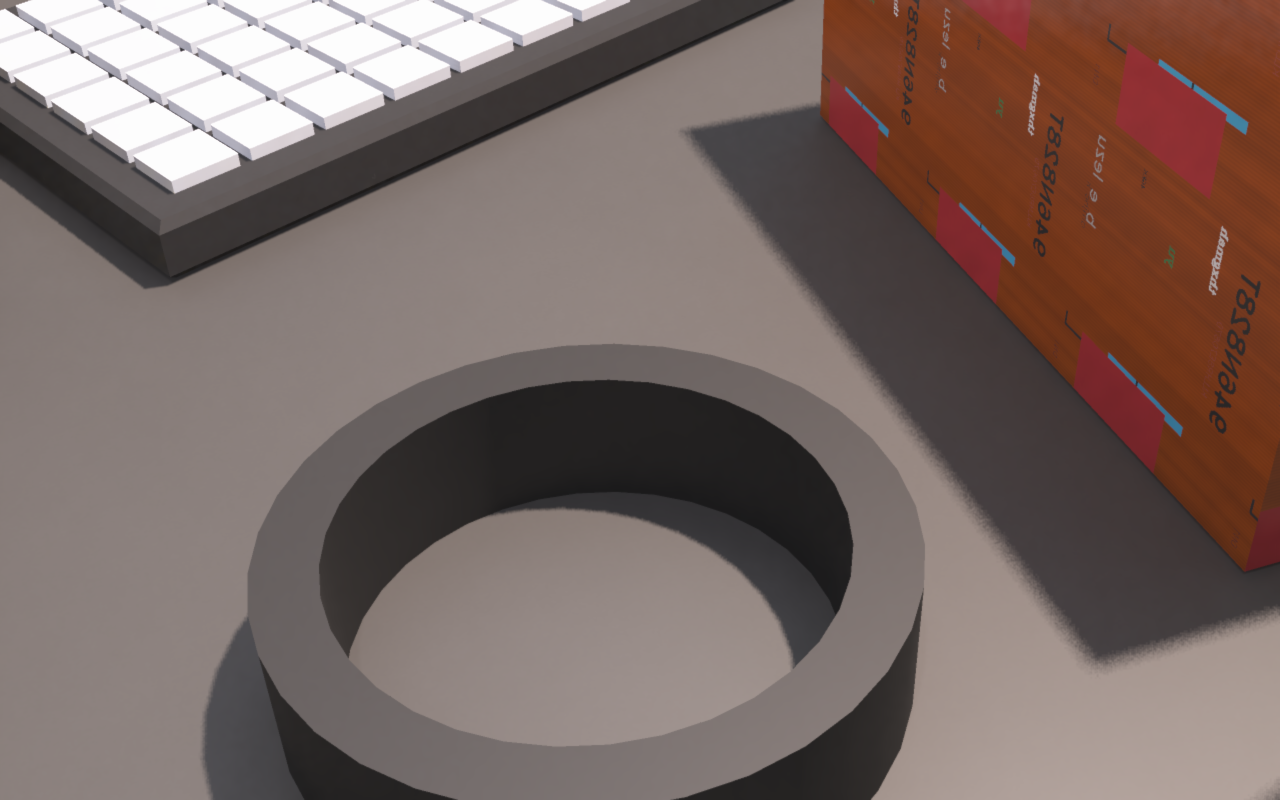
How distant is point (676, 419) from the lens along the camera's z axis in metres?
0.26

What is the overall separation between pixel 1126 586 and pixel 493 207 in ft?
0.54

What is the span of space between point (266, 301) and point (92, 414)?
44 mm

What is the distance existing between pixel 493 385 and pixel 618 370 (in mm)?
20

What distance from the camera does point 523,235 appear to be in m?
0.34

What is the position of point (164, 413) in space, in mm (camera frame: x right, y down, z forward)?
(-88, 2, 295)

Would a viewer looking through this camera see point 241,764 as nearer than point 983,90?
Yes

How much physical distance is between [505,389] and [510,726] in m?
0.06

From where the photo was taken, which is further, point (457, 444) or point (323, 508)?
point (457, 444)

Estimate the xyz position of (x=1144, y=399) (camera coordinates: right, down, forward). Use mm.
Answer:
(85, 0, 266)

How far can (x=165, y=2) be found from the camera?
0.40 metres

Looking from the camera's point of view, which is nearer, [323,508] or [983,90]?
[323,508]

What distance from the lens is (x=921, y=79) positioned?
320 millimetres

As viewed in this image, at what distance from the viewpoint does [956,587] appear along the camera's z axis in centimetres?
25.0

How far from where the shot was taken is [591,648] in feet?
0.80

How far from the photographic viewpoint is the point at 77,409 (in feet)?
0.97

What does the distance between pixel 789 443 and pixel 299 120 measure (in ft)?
0.52

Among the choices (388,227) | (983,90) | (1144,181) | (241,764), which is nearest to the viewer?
(241,764)

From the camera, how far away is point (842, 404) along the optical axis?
28.9 cm

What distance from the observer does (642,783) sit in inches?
7.56

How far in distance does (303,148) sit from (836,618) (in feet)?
0.61

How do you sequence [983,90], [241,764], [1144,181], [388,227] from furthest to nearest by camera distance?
1. [388,227]
2. [983,90]
3. [1144,181]
4. [241,764]

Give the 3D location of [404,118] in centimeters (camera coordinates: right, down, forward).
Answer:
(-5.3, -6.3, 35.5)
